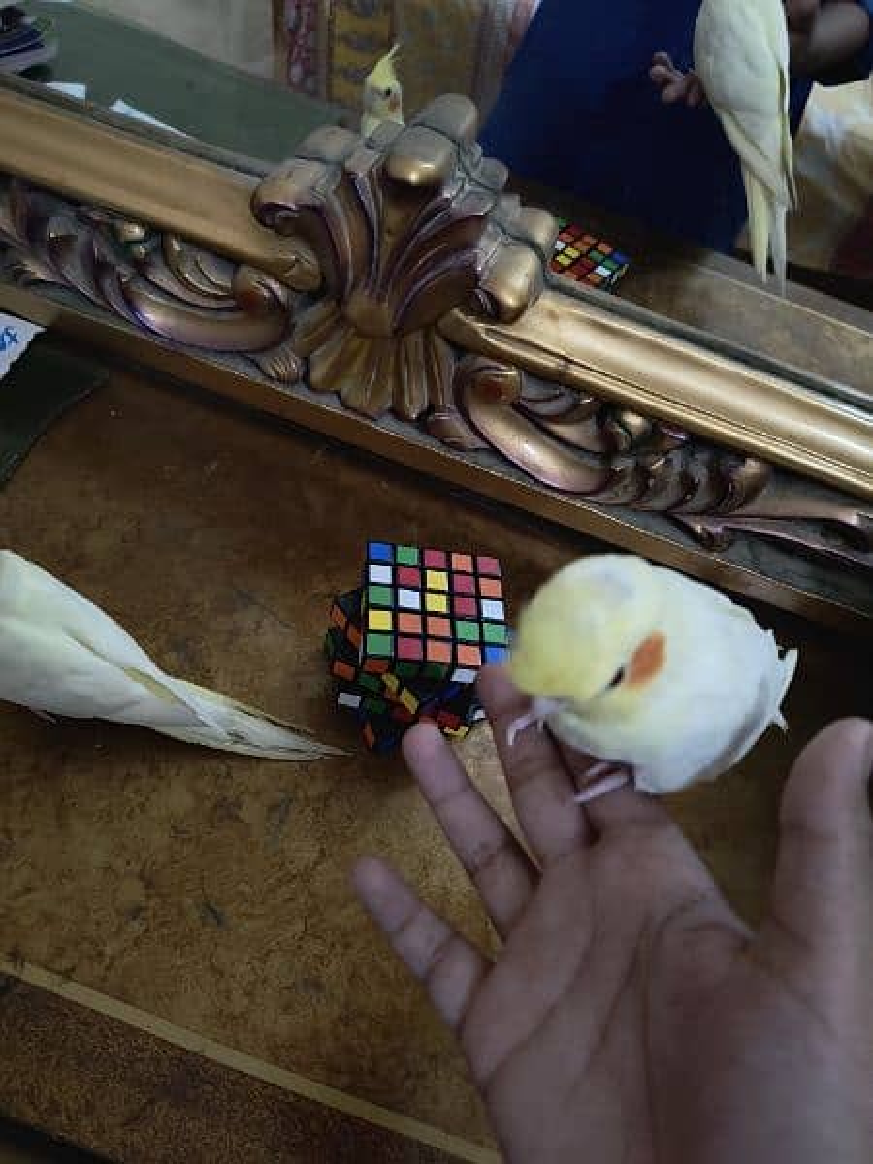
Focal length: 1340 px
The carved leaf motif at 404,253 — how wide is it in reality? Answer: 0.14 m
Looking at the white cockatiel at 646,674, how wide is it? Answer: 0.08 m
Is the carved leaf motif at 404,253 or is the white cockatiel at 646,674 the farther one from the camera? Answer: the carved leaf motif
